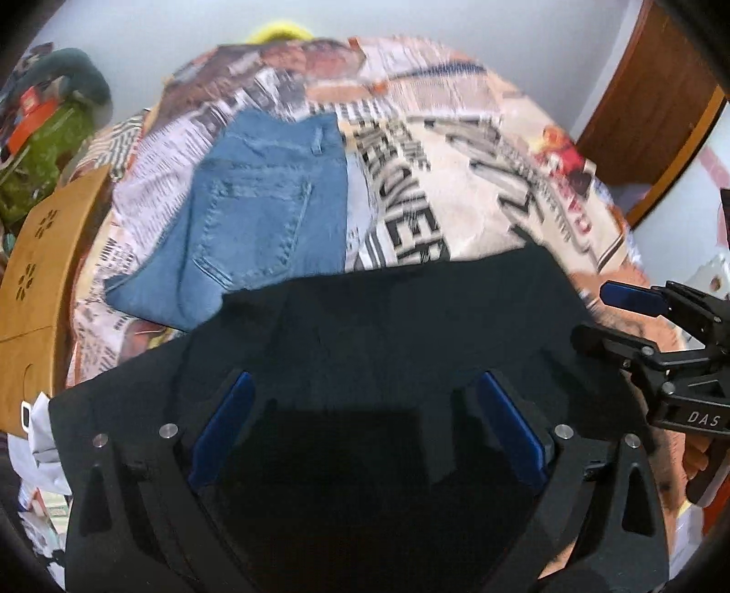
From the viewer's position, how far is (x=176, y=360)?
6.80 inches

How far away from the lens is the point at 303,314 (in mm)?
185

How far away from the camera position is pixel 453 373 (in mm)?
154

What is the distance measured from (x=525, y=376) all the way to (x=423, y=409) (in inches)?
2.78

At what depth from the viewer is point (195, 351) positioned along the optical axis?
0.180 meters

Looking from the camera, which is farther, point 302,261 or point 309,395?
point 302,261

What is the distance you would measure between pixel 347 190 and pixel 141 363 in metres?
0.254

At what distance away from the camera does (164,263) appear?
230mm

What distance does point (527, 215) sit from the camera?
9.58 inches

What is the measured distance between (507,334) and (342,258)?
5.75 inches

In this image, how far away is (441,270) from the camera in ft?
0.631

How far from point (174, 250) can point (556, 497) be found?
1.077 ft

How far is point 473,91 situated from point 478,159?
26.4cm

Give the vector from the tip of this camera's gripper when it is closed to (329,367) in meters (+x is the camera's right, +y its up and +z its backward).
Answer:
(-0.022, -0.008, -0.032)

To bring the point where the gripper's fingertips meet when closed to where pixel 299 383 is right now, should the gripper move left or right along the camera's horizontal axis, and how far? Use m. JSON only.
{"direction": "left", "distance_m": 0.040}

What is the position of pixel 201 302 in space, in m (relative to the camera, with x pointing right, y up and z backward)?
(-0.151, -0.006, -0.226)

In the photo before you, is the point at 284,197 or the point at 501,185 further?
the point at 284,197

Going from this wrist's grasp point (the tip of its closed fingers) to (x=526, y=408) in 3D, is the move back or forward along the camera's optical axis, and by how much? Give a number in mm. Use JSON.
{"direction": "back", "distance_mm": 55}

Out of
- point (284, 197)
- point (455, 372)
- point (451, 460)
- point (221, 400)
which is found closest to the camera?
point (221, 400)

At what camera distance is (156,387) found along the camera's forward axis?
15.8 cm

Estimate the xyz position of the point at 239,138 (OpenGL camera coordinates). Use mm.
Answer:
(-163, 203, -296)

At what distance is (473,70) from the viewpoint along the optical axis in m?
0.379

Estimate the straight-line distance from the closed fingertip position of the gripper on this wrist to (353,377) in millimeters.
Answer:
30

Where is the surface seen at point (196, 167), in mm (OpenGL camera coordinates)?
(-216, 163, -283)

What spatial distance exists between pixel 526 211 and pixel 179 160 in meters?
0.434

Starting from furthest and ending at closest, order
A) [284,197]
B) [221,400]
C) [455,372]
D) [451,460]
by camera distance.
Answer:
1. [284,197]
2. [455,372]
3. [451,460]
4. [221,400]

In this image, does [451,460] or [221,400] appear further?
[451,460]
